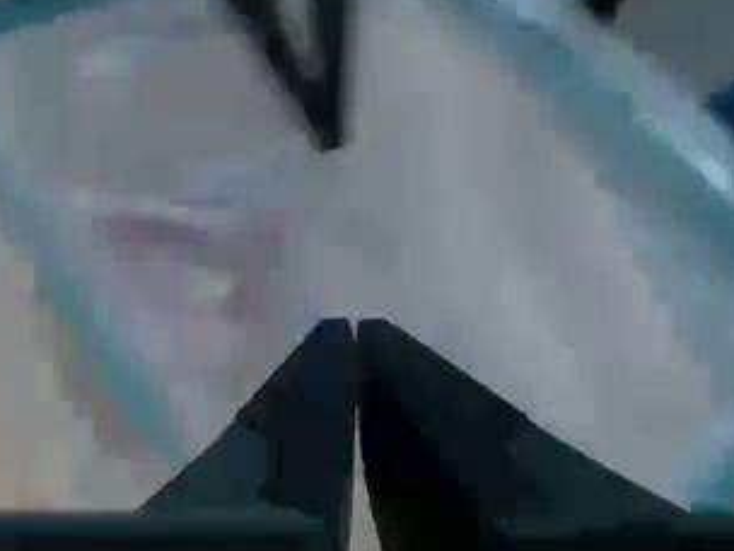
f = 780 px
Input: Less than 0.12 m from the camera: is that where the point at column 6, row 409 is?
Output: No
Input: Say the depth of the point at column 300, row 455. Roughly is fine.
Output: About 0.07 m
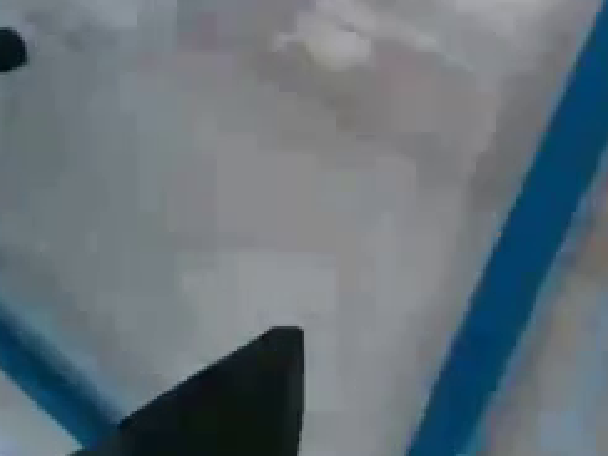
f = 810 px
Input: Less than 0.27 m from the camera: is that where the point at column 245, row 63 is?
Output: Yes
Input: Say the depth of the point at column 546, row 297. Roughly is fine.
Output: About 0.11 m
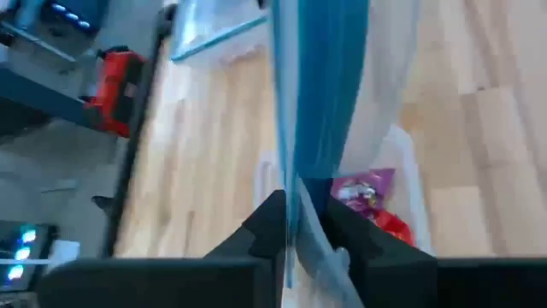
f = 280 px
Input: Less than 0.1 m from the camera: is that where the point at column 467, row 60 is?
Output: No
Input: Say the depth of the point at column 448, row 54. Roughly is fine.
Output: About 0.34 m
